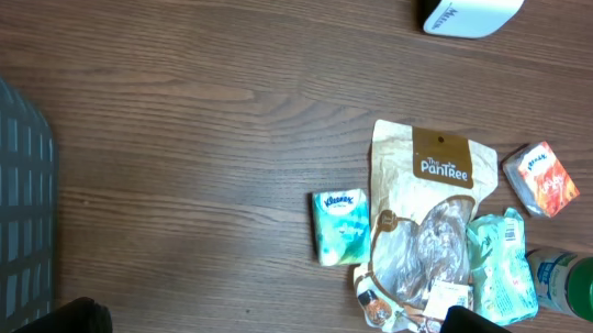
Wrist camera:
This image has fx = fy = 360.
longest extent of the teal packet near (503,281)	12 centimetres
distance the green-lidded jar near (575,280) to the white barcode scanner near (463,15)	30 centimetres
